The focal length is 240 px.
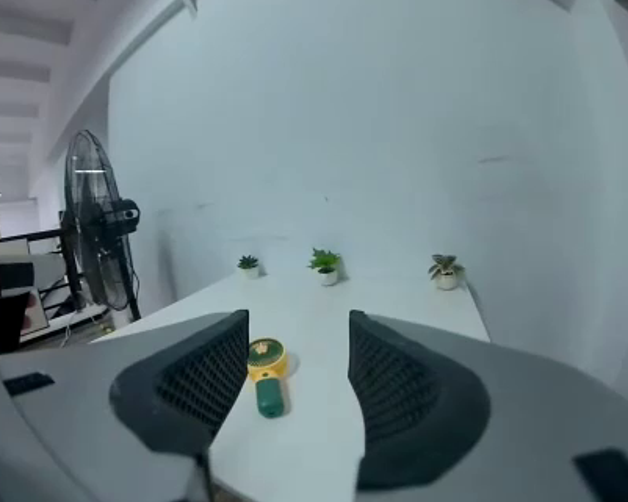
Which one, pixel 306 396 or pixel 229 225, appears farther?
pixel 229 225

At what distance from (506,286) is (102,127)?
10.111ft

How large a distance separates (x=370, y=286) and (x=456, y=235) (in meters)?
0.264

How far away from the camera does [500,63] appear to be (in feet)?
1.289

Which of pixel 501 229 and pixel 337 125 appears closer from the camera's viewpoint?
pixel 501 229

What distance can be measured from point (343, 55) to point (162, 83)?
941 millimetres

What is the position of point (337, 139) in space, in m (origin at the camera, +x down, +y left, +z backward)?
(-0.313, -0.070, -0.621)

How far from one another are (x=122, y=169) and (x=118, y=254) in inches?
26.51

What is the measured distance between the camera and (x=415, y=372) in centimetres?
7.4

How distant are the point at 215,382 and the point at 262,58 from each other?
897 millimetres

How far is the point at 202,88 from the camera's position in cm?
75.4

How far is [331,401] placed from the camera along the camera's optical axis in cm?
30.8

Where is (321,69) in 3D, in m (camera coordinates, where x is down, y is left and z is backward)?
(-0.534, -0.030, -0.571)

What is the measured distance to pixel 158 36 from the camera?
78.3 cm

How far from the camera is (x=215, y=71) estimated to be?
710 millimetres

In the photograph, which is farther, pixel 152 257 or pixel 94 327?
pixel 94 327

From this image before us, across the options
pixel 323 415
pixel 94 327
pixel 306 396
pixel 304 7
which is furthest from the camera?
pixel 94 327

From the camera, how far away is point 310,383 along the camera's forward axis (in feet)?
1.136

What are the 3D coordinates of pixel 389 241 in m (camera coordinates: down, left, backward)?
(-0.022, -0.208, -0.648)

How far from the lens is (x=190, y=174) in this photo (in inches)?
35.09

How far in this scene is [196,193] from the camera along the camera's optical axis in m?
0.901

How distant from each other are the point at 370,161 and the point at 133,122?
1335mm

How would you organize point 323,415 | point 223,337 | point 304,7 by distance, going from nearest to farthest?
point 223,337 → point 323,415 → point 304,7
